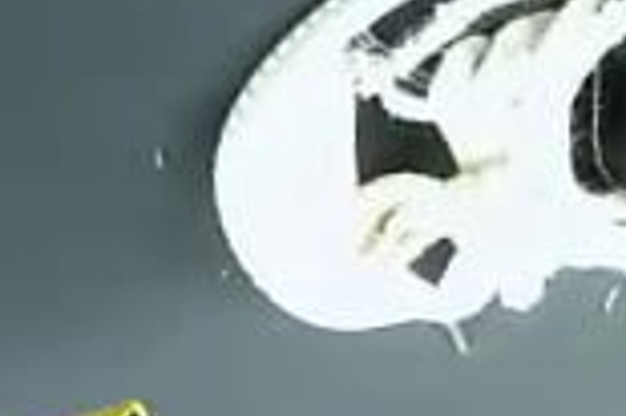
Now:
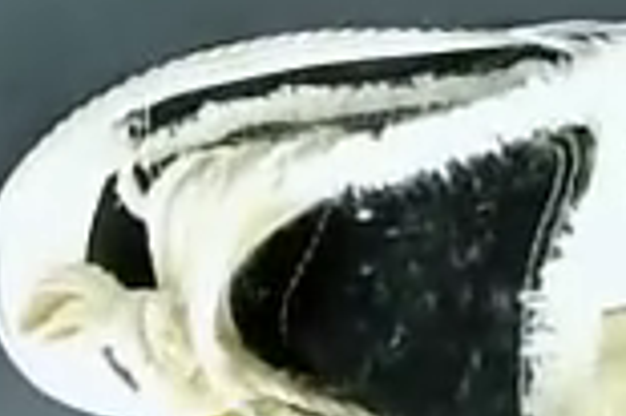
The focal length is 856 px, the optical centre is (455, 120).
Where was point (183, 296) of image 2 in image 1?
[521, 161]
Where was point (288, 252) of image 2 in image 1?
[589, 96]
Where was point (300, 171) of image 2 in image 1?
[606, 20]
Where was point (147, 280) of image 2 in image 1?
[454, 168]
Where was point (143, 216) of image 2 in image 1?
[428, 116]
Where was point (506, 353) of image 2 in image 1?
out of view
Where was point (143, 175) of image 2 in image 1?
[408, 82]
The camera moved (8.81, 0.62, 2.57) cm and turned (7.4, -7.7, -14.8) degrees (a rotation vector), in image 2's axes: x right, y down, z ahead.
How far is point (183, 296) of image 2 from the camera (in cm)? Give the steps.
In image 1: (521, 161)
Lens distortion: too large to triangulate
Depth by eye ≈ 15.7 cm
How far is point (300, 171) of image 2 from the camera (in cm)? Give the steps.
In image 1: (606, 20)
Lens distortion: small
Corrected for the turn = (606, 20) rotated by (-7.4, 7.7, 14.8) degrees = (733, 187)
Shift in x = 733 - 300 = 433 px
Pixels from centre = 733 - 455 = 278 px
Depth = (focal length · move right - pixels from centre · move ahead) / shift = (856 · 8.81 - 278 · 2.57) / 433 = (7541.36 - 714.46) / 433 = 6826.9 / 433 = 15.8 cm
